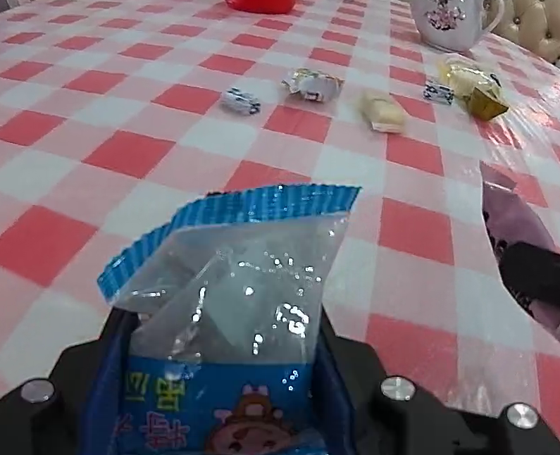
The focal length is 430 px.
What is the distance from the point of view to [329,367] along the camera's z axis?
3.64 inches

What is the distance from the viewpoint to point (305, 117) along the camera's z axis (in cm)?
40.5

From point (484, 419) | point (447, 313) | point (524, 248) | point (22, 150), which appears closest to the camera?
point (484, 419)

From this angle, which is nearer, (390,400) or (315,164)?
(390,400)

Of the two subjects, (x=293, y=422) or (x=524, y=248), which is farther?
(x=524, y=248)

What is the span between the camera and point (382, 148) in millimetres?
381

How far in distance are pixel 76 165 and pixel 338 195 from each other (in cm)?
24.6

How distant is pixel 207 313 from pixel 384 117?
0.346m

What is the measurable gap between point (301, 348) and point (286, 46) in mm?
553

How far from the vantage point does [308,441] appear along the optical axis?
0.099 metres

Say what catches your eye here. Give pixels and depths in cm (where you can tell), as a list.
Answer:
- small gold-coloured cup (489, 102): 45.7 cm
- crumpled silver-and-white wrapper (313, 84): 41.4 cm
- small blue-and-white wrapped candy (243, 102): 38.8 cm
- white floral teapot (454, 9): 64.1 cm
- blue snack packet (222, 344): 9.6 cm
- yellowish clear packet (468, 74)

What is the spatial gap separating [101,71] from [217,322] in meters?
0.437

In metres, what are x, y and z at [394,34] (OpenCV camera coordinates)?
(0.220, -0.350, 0.729)

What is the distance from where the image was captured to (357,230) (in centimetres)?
28.9

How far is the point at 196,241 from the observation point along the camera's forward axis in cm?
10.8

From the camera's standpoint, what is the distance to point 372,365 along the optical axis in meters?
0.092

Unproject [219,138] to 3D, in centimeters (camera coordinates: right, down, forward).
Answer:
(-5.0, -7.4, 35.4)

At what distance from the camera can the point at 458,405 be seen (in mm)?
195
